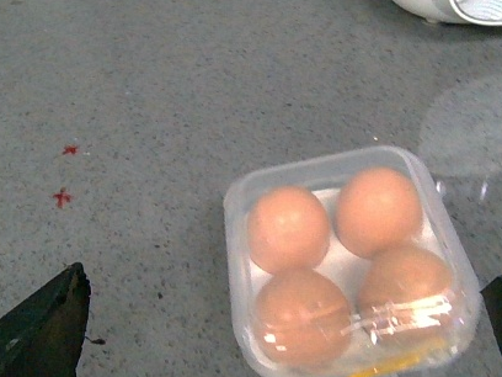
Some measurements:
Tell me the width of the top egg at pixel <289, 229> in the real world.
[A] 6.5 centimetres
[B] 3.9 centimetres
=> B
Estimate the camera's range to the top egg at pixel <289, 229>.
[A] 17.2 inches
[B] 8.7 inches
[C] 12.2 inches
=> B
